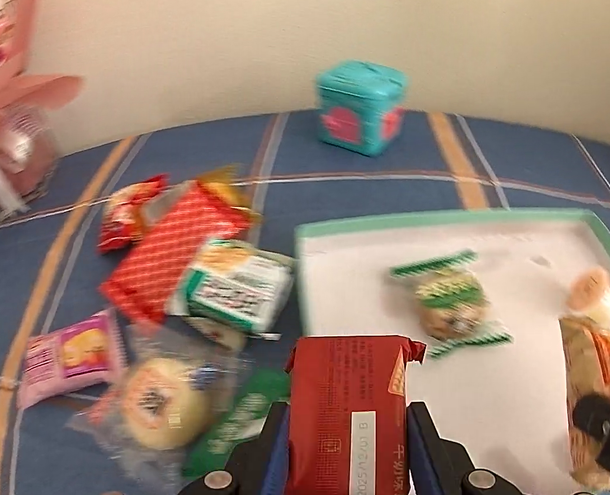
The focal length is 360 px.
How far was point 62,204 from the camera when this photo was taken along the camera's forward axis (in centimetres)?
39.4

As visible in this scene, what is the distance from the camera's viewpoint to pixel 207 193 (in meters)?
0.280

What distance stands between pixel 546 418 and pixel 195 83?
55.9 cm

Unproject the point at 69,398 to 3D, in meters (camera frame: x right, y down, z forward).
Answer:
(-0.193, 0.107, 0.224)

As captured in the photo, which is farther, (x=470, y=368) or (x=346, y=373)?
(x=470, y=368)

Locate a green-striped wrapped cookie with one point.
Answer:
(449, 298)

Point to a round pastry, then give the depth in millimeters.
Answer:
(161, 404), 177 millimeters

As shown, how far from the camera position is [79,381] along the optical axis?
8.42 inches

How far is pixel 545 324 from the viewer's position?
0.230m

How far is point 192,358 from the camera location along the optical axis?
0.206 meters

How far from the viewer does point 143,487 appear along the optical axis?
7.10 inches

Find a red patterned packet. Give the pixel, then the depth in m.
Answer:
(165, 263), 0.266 m

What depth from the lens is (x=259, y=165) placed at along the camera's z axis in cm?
37.8

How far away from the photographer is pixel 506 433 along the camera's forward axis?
182mm

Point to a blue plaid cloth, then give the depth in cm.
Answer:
[523,168], 35.8 cm

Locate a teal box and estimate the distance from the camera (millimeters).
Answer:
(360,110), 342 millimeters

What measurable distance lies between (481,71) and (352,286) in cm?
38.5

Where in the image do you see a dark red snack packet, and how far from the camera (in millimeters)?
[346, 386], 114 millimeters

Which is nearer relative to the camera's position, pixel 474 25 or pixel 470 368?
pixel 470 368

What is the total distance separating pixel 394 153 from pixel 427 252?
0.474ft

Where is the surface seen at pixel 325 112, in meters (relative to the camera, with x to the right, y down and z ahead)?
(0.018, -0.146, 0.370)

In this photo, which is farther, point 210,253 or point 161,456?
point 210,253

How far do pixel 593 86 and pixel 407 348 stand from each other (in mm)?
571
